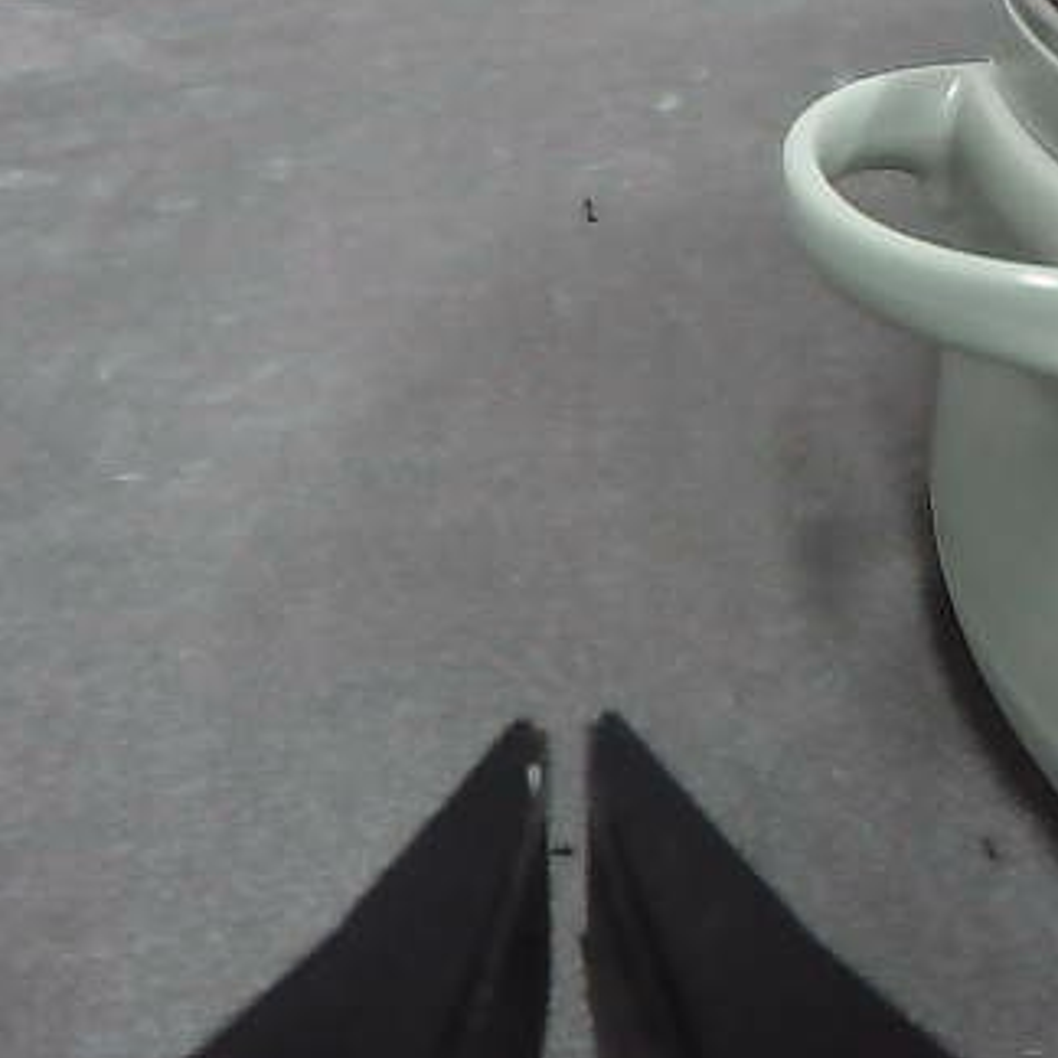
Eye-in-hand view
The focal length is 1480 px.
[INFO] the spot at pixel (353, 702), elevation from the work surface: 0 cm
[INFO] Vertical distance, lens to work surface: 21 cm
